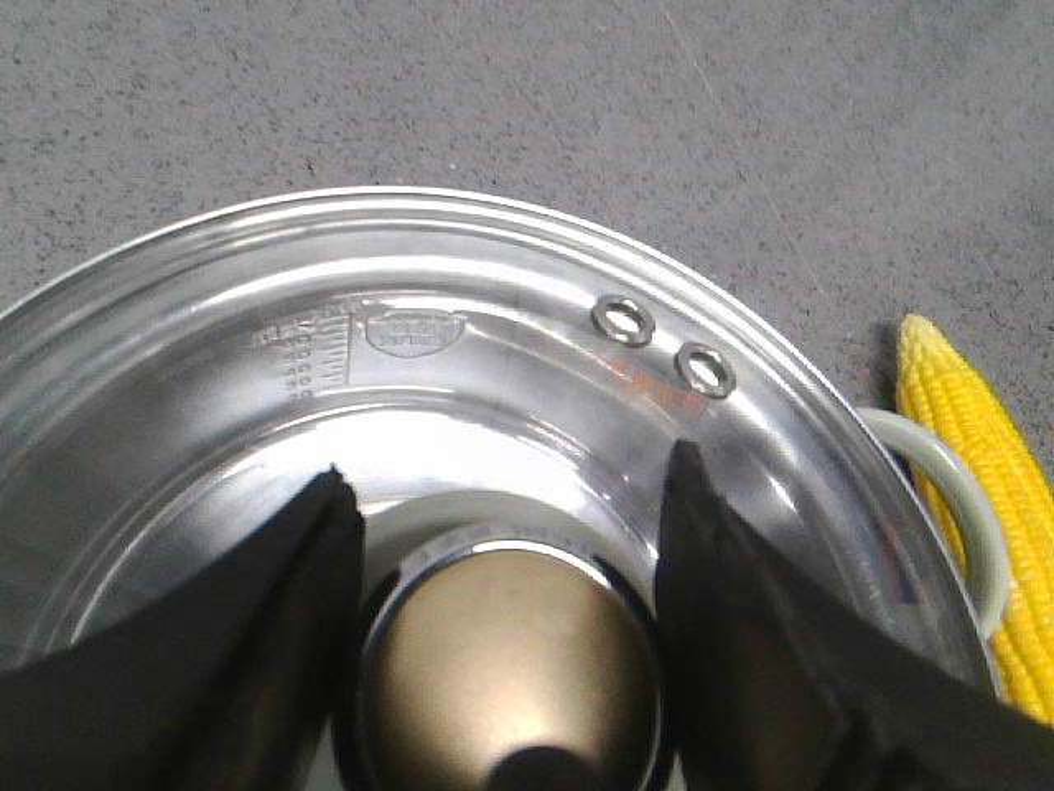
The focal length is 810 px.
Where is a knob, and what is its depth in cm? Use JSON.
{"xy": [511, 661], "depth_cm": 9.7}
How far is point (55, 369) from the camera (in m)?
0.173
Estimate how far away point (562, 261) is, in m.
0.211
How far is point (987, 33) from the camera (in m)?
0.531
